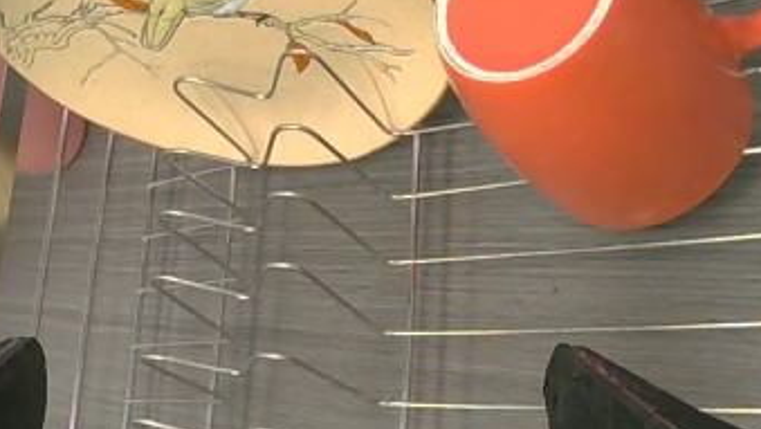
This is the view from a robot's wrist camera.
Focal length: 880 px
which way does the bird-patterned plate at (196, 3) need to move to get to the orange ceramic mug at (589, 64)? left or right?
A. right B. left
A
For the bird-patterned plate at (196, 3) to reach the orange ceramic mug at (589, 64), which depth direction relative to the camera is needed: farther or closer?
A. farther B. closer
B
